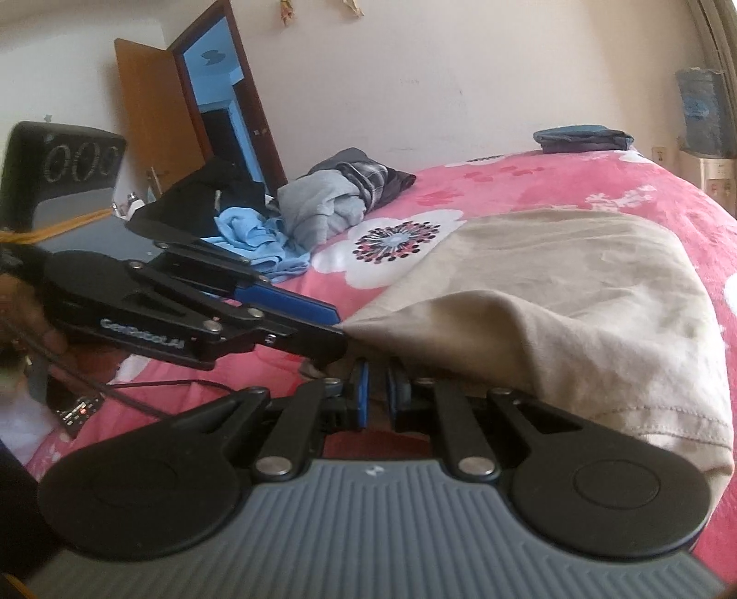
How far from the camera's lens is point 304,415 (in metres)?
0.076

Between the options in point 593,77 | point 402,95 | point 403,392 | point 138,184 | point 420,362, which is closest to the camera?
point 403,392

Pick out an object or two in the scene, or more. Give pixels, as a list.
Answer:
- stitched hem (682,434)

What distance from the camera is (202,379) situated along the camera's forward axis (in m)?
0.302

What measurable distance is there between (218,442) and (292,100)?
2.443 metres

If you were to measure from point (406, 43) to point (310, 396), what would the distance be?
6.500 feet

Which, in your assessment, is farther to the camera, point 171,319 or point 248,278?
point 248,278

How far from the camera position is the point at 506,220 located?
26.4cm

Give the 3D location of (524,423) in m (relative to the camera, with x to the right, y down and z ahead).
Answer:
(0.036, 0.032, 0.069)

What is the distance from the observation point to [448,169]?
904mm

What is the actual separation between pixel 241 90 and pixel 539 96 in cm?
222.2

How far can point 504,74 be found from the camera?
1.371 meters

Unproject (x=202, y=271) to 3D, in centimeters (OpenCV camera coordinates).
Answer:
(-10.9, -1.0, 20.0)

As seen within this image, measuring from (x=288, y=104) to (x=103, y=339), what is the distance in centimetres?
240.6

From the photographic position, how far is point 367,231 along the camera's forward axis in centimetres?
57.7

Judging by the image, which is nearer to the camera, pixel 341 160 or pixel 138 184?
pixel 341 160

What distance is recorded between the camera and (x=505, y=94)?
142.8cm

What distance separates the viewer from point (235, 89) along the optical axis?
7.732 ft
